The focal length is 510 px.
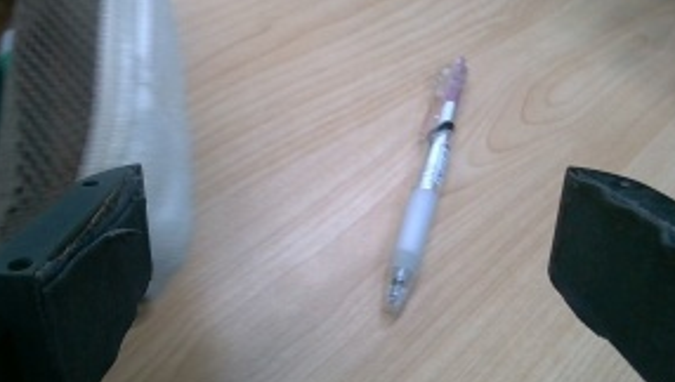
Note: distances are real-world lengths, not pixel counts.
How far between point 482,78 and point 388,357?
0.531 feet

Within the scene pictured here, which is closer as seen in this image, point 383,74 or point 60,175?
point 60,175

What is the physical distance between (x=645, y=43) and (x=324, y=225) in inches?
9.50

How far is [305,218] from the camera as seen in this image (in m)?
0.206

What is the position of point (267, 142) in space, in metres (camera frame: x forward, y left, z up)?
(0.226, 0.031, 0.022)

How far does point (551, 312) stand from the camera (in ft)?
0.649

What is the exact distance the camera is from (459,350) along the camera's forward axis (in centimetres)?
18.3

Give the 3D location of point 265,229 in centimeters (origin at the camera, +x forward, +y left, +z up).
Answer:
(20.0, 2.9, -1.5)

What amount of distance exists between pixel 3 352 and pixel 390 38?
0.254 metres

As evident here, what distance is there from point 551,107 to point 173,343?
21.3 cm

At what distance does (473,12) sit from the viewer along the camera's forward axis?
0.310 meters

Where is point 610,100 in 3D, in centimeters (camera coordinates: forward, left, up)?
(27.9, -14.3, 4.8)

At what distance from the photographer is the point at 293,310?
182mm

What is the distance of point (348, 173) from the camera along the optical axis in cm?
22.3

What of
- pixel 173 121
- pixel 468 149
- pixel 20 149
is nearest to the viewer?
pixel 173 121

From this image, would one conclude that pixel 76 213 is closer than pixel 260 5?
Yes

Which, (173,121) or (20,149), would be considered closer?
(173,121)

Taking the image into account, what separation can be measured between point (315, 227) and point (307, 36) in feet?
0.395

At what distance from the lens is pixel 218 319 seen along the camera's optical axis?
17.6 cm

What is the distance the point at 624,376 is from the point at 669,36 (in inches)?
9.20

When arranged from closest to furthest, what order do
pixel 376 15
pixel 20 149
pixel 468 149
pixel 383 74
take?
pixel 20 149, pixel 468 149, pixel 383 74, pixel 376 15

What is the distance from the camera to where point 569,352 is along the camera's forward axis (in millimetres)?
189

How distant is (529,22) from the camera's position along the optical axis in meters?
0.313
